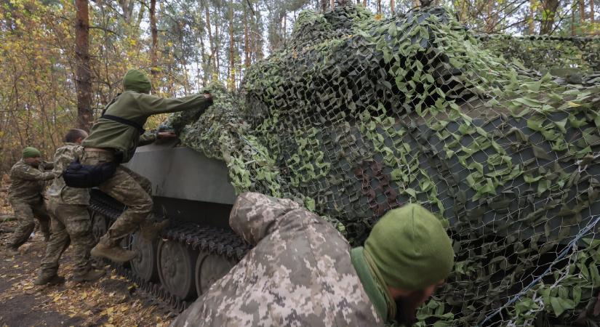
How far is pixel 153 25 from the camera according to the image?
12.2 meters

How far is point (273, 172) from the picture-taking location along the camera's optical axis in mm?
2705

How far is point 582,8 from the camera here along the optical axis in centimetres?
1412

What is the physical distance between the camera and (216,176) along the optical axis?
331 cm

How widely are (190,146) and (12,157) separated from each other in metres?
15.2

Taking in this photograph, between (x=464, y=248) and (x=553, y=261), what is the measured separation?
0.39 meters

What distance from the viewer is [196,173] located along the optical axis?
3605 mm

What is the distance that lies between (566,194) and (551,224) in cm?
15

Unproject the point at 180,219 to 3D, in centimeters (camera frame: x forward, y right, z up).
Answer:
(446, -145, -67)

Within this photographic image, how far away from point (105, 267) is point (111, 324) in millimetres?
2006

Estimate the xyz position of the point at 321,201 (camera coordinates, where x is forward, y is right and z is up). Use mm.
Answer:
(2527, 145, -262)

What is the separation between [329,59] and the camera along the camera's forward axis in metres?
2.70

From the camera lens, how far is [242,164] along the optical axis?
2.69 m

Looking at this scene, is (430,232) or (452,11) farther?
(452,11)

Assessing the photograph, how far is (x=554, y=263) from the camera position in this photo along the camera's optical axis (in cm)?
155

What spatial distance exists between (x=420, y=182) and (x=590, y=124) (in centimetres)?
78

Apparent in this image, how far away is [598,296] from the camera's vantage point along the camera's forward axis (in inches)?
56.6

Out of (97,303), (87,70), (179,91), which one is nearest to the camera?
(97,303)

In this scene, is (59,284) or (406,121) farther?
(59,284)

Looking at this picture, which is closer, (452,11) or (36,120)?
(452,11)

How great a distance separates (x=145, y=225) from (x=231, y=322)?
341 centimetres

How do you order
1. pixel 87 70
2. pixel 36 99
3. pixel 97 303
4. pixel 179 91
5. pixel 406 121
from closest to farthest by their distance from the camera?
pixel 406 121 → pixel 97 303 → pixel 87 70 → pixel 36 99 → pixel 179 91

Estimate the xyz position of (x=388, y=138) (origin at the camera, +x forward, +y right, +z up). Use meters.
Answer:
(2.26, 0.54, 0.15)
